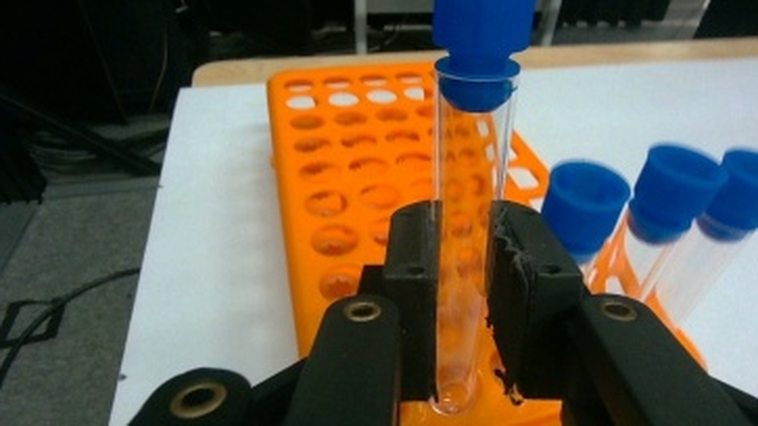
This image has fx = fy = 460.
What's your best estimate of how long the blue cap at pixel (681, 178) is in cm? 2.2
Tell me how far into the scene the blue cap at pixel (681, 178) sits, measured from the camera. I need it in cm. 9.5
